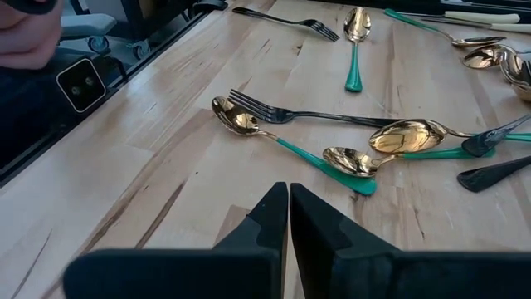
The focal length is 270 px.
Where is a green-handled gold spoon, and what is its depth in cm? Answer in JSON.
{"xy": [241, 123], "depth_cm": 26.3}
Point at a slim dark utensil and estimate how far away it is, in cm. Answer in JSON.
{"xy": [312, 23], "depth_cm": 43.3}
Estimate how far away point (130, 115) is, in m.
0.286
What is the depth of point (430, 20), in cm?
47.0
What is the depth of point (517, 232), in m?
0.199
